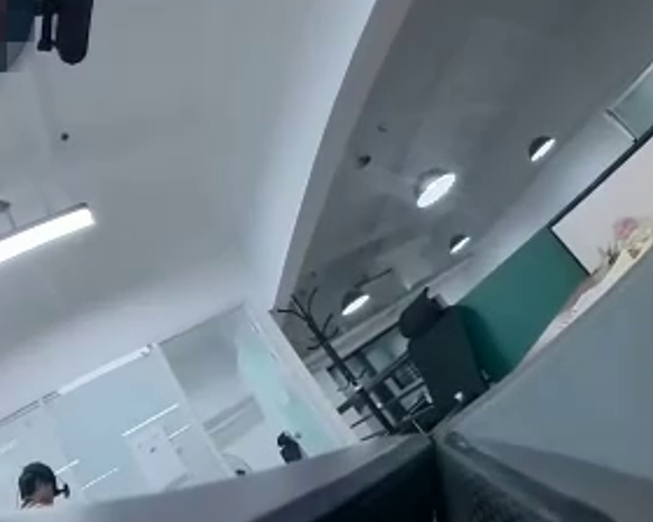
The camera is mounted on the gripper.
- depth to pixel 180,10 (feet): 6.3
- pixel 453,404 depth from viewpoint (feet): 4.8
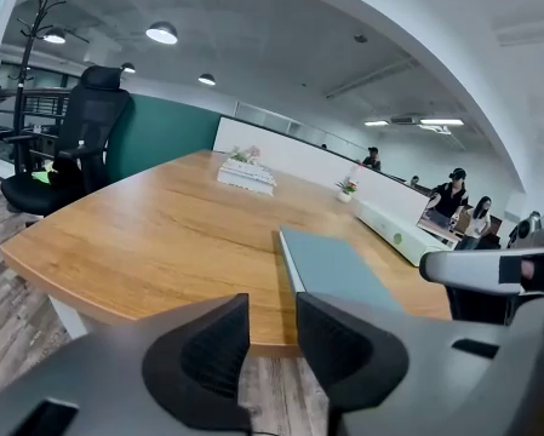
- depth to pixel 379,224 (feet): 1.7
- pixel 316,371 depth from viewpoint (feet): 0.3
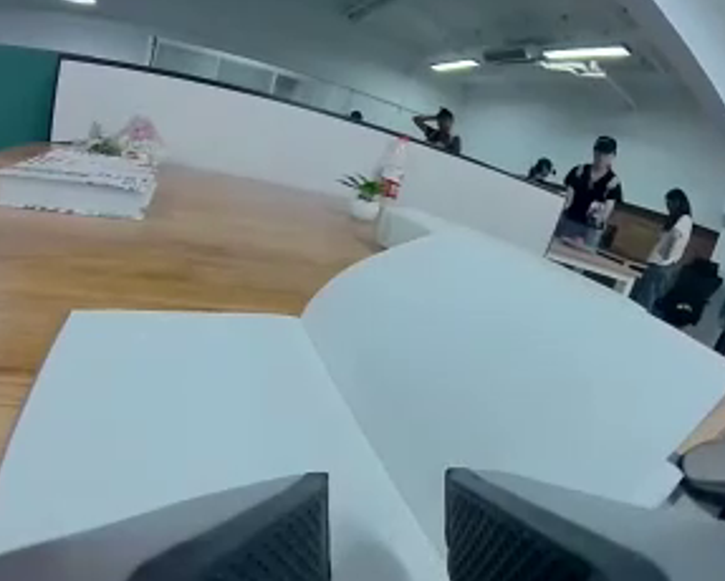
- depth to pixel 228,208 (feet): 1.8
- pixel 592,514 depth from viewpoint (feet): 0.2
